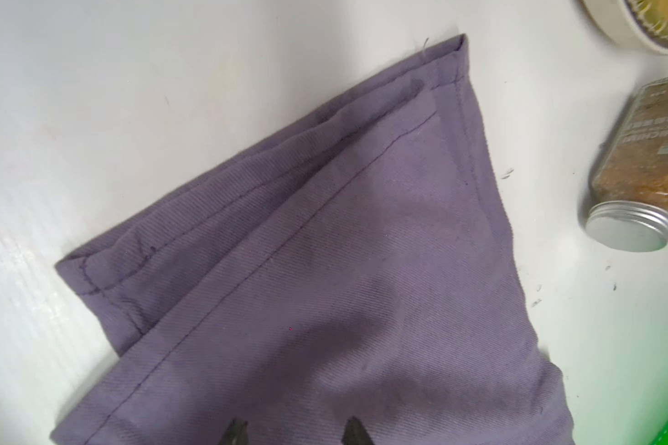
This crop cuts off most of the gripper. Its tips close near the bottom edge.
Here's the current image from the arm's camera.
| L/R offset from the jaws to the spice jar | right: 23 centimetres |
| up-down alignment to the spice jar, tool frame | up: 4 centimetres |
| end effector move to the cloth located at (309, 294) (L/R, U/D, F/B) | right: 1 centimetre; up: 1 centimetre; forward: 6 centimetres |
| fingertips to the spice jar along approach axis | 13 centimetres |
